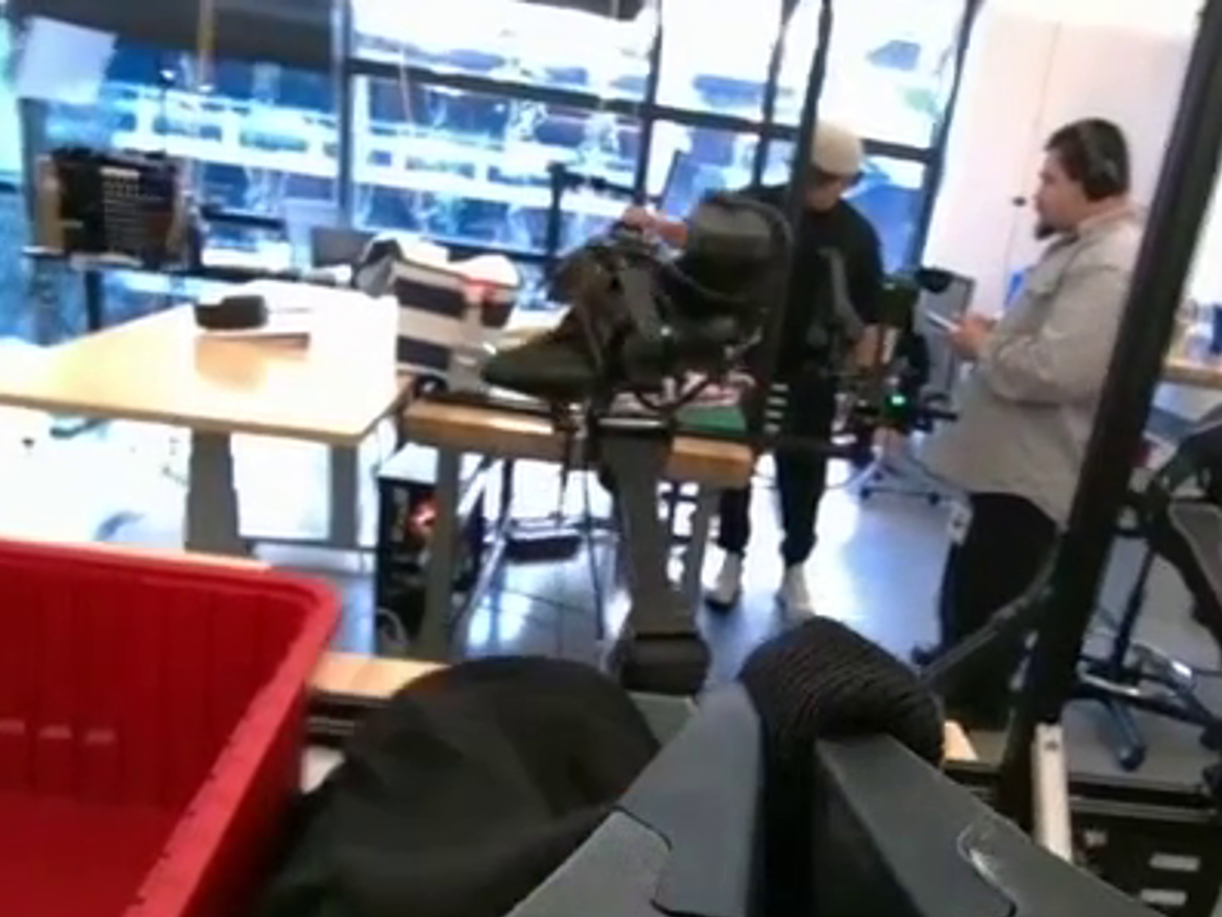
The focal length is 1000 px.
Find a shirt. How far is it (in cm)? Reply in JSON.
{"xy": [1014, 441], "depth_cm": 227.3}
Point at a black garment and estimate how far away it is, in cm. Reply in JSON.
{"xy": [807, 404], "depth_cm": 263.3}
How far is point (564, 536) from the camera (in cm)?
288.5
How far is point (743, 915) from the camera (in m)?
0.06
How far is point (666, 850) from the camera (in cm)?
6.8
